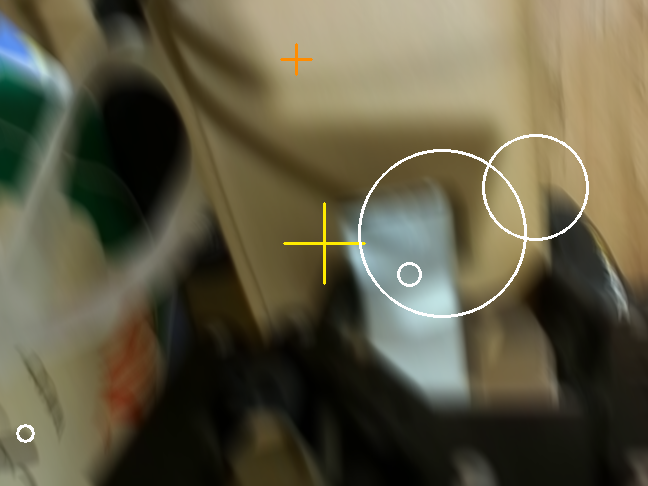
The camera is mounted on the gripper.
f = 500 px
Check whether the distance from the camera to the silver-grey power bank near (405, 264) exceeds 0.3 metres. No.
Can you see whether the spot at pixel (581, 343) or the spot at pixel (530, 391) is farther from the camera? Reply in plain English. When the spot at pixel (581, 343) and the spot at pixel (530, 391) are compared by camera distance, the farther is the spot at pixel (530, 391).
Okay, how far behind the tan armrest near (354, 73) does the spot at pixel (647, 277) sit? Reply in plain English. The spot at pixel (647, 277) sits deeper in the scene than the tan armrest near (354, 73), by 0.801 metres.
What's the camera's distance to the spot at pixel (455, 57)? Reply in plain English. The camera is separated from the spot at pixel (455, 57) by 0.129 metres.
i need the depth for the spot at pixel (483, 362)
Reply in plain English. The distance between the lens and the spot at pixel (483, 362) is 0.169 metres.
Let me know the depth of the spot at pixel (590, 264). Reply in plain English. The spot at pixel (590, 264) appears at a camera distance of 0.667 metres.
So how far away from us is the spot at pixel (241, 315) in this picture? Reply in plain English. The spot at pixel (241, 315) lies at roughly 0.424 metres from the camera.
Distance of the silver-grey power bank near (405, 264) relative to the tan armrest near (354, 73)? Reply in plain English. The vector from the tan armrest near (354, 73) to the silver-grey power bank near (405, 264) has a length of 0.056 metres.
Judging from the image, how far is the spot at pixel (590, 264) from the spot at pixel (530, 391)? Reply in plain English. In the real scene, the spot at pixel (590, 264) and the spot at pixel (530, 391) are separated by 0.575 metres, point to point.
